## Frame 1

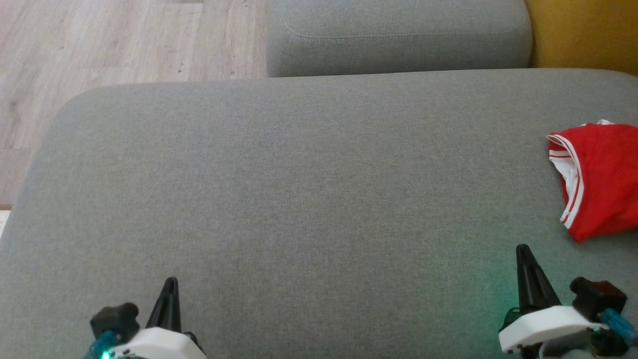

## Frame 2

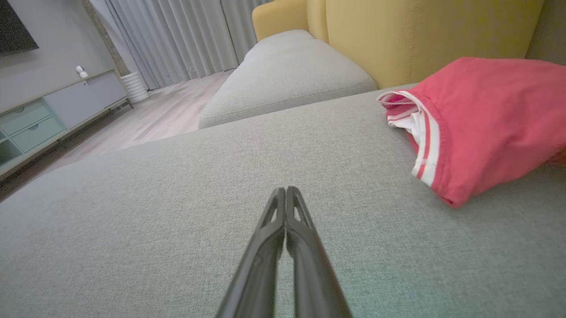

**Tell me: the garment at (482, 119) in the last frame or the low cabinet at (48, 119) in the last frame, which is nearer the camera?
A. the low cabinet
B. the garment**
B.

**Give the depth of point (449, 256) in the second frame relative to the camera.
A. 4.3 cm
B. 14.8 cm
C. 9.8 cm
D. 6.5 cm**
B.

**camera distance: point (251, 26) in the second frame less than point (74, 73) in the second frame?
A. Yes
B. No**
B.

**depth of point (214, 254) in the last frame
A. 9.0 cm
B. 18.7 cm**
B.

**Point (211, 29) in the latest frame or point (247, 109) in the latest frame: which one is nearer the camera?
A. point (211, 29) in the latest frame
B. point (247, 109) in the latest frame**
B.

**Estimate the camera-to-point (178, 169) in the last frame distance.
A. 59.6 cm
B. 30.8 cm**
B.

